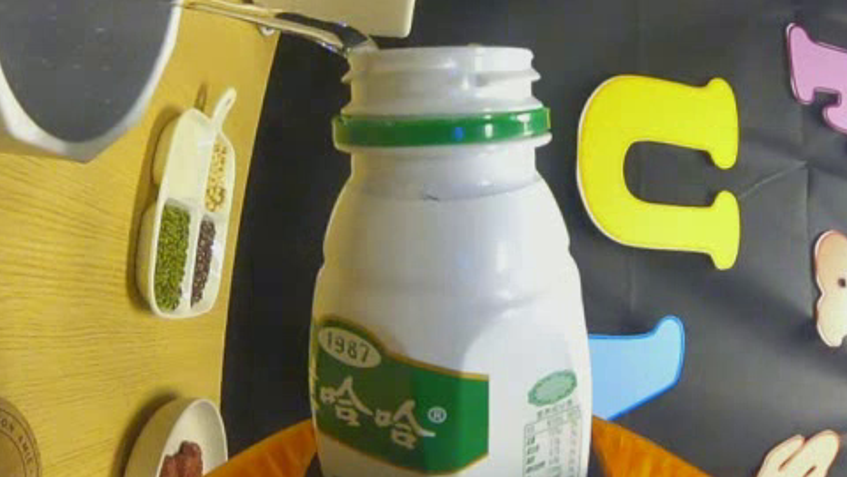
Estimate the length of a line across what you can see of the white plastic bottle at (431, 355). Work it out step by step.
Physical size ~ 4.9 cm
Edges: (309, 355), (586, 355)
Size in the image = 586 - 309 = 277 px
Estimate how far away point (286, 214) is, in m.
0.81
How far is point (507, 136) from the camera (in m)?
0.09
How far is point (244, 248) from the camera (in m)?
0.79
